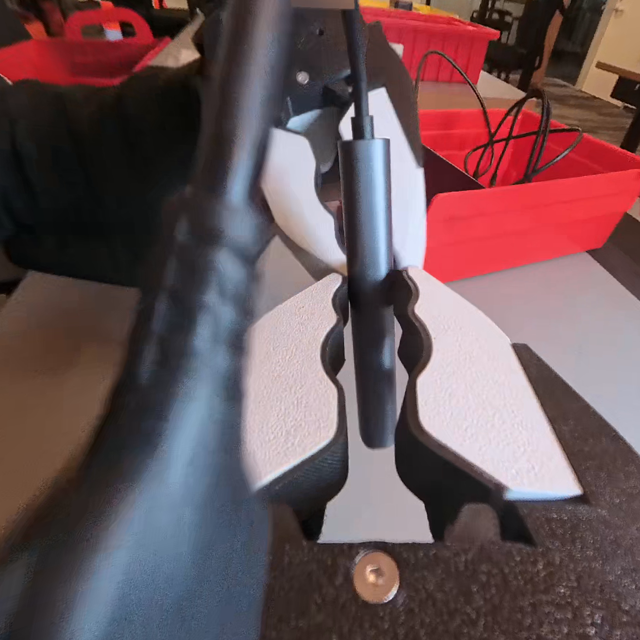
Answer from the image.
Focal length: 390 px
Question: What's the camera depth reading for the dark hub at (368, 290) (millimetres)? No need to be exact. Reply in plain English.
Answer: As far as I can tell, the dark hub at (368, 290) is 124 mm from the camera.

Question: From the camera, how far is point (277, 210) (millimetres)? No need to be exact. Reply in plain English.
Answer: Point (277, 210) has a depth from the camera of 169 mm.

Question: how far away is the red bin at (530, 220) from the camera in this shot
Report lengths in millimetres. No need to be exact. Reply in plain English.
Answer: Measured from the camera, the red bin at (530, 220) is 333 mm away.

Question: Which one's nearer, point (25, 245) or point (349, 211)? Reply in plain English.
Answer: In this photo, of point (25, 245) and point (349, 211), the one closer to the camera is point (349, 211).

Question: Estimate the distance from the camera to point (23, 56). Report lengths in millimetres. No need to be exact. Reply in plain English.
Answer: Along the camera's viewing axis, point (23, 56) is 884 mm out.

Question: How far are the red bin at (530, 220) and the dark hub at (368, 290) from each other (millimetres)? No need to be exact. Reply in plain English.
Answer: The red bin at (530, 220) and the dark hub at (368, 290) are 288 mm apart.

